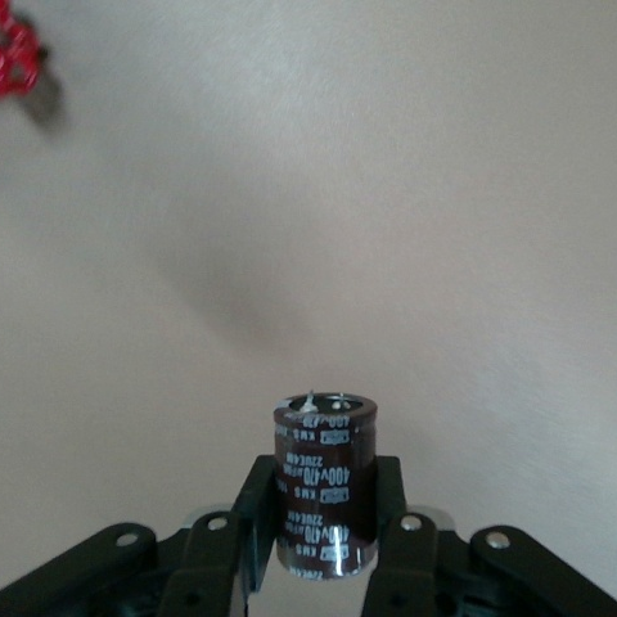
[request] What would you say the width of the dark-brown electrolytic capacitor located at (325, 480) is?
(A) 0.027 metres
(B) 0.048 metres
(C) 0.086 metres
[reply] (A) 0.027 metres
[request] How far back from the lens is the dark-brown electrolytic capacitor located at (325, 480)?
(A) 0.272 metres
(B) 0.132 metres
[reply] (B) 0.132 metres
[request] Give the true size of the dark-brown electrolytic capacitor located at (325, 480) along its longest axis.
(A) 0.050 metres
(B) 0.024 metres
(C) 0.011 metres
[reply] (A) 0.050 metres
